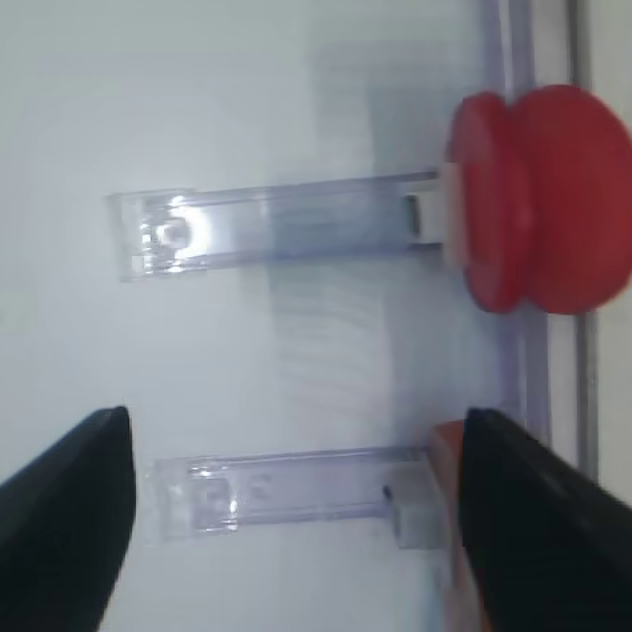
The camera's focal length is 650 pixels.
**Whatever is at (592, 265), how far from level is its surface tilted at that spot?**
Approximately 43°

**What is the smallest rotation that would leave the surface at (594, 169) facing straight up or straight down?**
Approximately 39°

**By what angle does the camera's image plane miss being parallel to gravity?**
Approximately 76°

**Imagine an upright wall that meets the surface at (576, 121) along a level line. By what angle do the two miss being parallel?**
Approximately 40°

